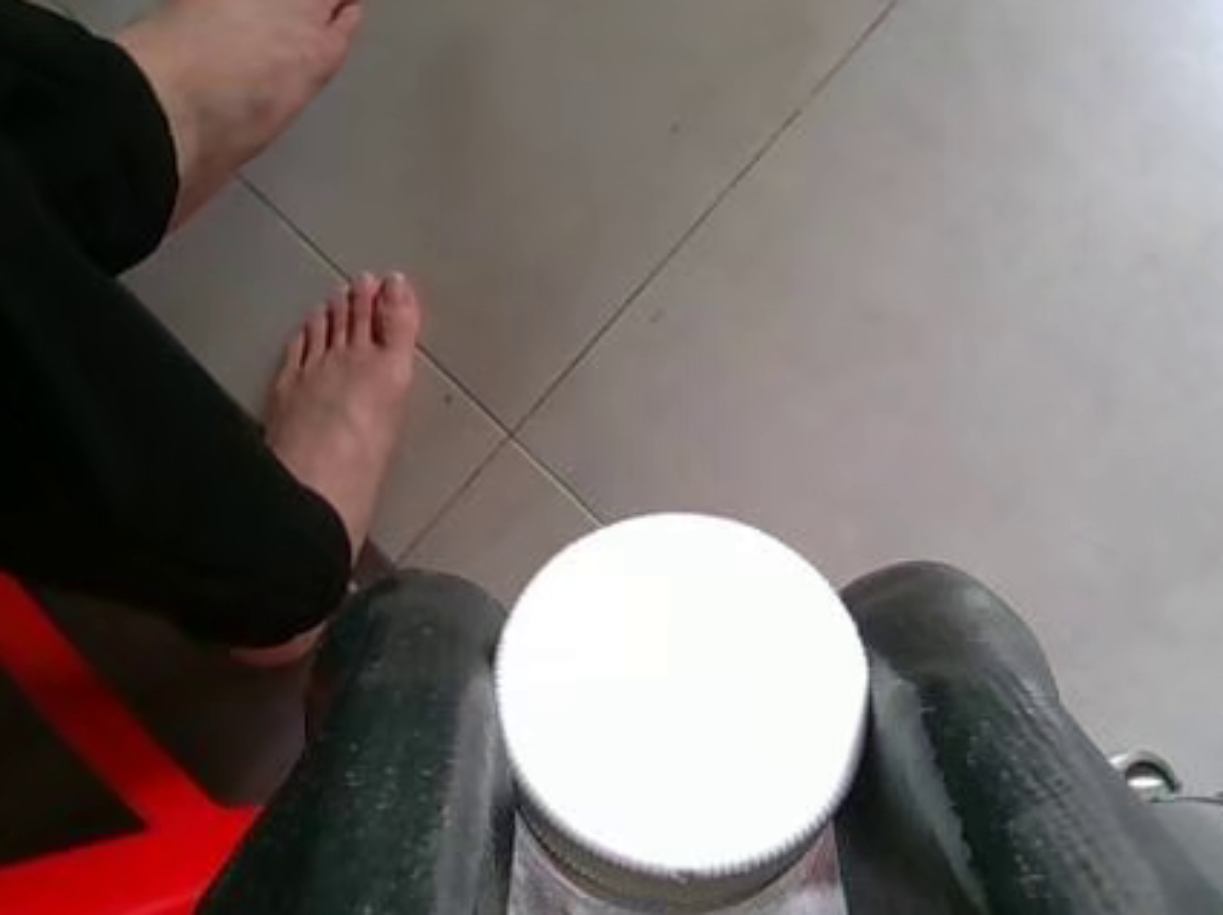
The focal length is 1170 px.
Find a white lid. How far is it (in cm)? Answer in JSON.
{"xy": [680, 663], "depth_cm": 8.4}
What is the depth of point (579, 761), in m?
0.080
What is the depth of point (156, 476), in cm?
37.8
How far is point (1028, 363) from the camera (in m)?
0.609
